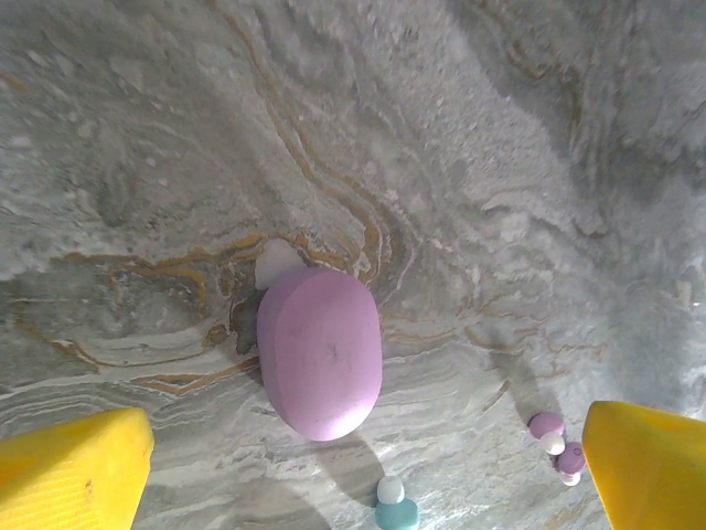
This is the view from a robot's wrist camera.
The gripper must shift which way to line up with the pinkish-purple oval charging case seen at (320, 341), left or right? Tell me briefly. Answer: Easy: left.
